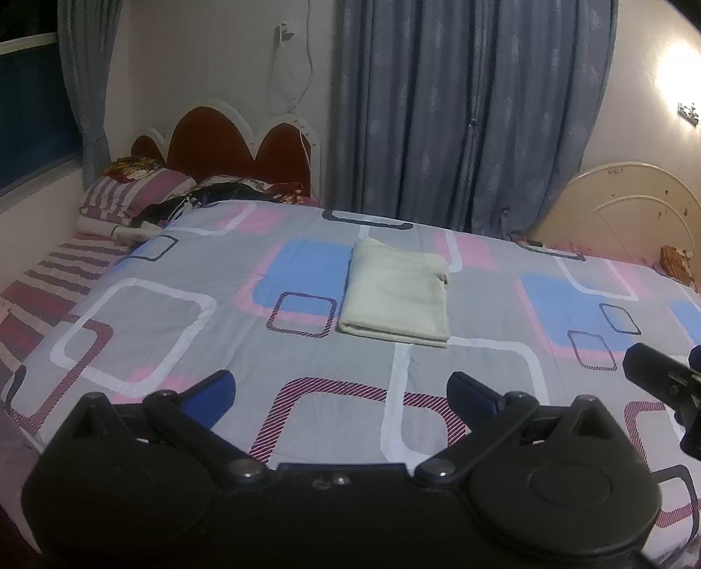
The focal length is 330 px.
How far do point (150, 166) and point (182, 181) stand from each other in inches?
8.88

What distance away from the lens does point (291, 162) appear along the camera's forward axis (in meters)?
1.638

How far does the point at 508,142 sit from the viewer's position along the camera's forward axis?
1314mm

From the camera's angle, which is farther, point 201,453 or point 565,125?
point 565,125

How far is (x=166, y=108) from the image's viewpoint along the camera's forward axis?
1.546 m

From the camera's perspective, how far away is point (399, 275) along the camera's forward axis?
64.9cm

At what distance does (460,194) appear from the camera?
1538mm

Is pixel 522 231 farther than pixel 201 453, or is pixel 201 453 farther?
pixel 522 231

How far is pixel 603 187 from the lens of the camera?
1.312 meters

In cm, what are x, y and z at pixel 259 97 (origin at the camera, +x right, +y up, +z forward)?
(-46.3, 107.8, 148.6)

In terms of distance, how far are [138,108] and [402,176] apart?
176.3cm

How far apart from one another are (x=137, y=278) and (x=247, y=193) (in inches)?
32.22

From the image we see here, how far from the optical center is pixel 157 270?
61.8cm

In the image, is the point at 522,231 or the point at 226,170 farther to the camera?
the point at 226,170

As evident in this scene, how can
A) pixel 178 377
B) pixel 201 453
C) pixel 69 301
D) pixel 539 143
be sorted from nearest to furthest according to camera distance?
pixel 201 453 → pixel 178 377 → pixel 69 301 → pixel 539 143

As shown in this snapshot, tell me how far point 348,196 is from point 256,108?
2.357ft

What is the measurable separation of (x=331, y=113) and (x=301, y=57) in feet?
1.179

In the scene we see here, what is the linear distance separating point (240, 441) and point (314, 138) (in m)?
1.565

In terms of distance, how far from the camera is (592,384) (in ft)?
1.456

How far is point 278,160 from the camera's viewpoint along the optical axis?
163.8 cm

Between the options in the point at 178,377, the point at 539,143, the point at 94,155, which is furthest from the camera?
the point at 94,155

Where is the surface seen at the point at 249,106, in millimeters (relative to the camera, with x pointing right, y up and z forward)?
(-519, 1045, 1514)

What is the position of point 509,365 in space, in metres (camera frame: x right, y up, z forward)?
(0.275, -0.115, 0.488)
